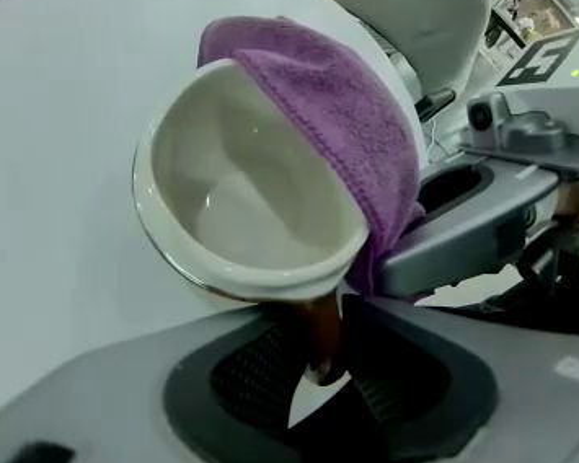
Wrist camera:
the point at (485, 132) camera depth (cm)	11
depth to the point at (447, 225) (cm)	9
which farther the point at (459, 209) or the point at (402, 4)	point at (402, 4)
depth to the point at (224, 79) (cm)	9
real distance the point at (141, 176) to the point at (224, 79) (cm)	5
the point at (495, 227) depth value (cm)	8
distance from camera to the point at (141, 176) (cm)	8
